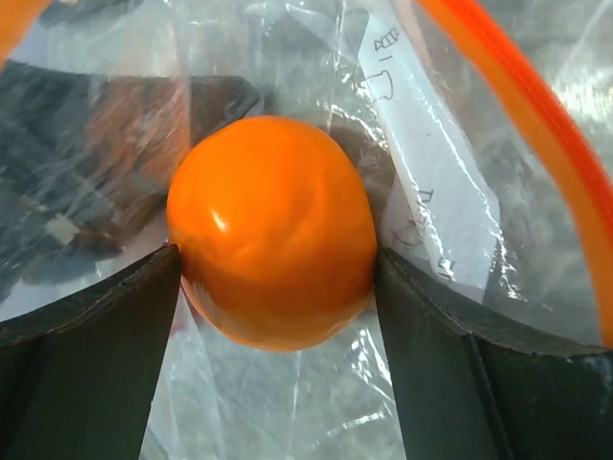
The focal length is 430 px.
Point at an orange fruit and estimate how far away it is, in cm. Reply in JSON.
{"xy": [273, 232], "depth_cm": 12.6}
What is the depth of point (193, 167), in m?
0.141
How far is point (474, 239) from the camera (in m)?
0.126
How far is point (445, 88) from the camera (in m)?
0.129
